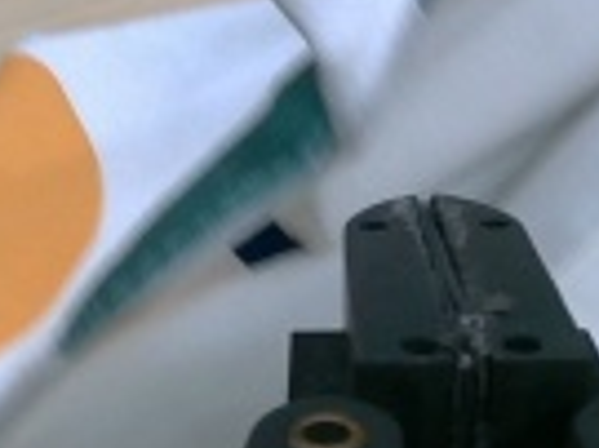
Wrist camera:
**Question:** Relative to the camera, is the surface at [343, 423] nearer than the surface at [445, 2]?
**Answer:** yes

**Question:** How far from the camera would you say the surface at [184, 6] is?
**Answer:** That's 48.2 cm.

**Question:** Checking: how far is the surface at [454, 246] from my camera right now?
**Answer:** The depth is 9.4 cm.

